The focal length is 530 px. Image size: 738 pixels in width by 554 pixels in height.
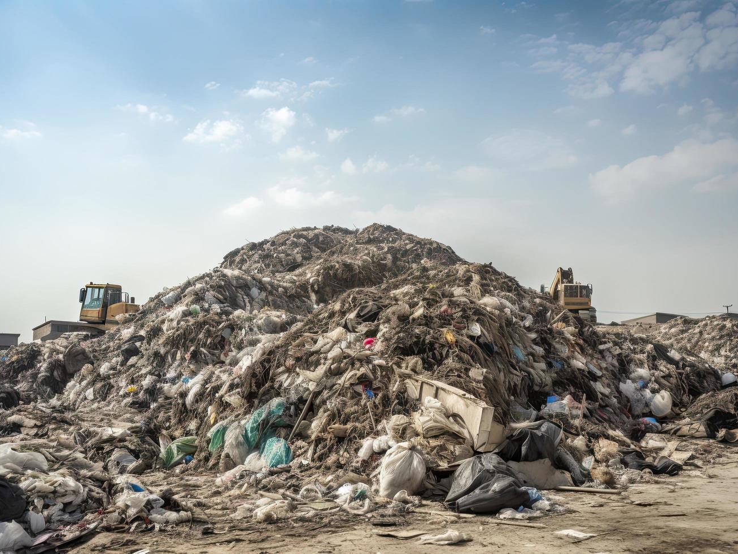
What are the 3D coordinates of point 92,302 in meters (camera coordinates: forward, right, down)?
(17.80, -9.48, 0.87)

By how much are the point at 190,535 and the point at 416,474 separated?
200cm

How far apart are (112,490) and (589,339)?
858cm

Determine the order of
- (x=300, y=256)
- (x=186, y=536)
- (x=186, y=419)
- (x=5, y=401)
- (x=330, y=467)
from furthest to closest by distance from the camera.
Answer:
(x=300, y=256) > (x=5, y=401) > (x=186, y=419) > (x=330, y=467) > (x=186, y=536)

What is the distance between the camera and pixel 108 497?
470 cm

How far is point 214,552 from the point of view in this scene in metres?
3.67

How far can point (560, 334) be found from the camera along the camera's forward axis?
30.2 ft

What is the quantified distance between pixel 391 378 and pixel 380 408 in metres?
0.49

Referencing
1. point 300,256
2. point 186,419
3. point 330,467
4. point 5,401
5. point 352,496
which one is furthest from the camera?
point 300,256

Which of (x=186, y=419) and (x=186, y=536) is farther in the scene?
(x=186, y=419)

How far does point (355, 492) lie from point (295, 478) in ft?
3.16

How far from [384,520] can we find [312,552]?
0.82 meters

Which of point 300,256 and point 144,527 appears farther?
point 300,256

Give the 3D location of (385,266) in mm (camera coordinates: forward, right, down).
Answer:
(19629, 627, -386)

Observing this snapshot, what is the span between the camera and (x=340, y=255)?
65.2 feet

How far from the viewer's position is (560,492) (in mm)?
5107

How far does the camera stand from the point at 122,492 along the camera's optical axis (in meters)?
4.75

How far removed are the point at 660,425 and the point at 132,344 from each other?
36.0ft

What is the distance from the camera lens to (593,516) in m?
4.28

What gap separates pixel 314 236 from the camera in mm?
23621

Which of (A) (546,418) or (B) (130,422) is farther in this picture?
(B) (130,422)

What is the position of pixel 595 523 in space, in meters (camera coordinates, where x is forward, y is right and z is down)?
(4.09, 1.75, 1.90)

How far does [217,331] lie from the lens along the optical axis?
36.5 ft
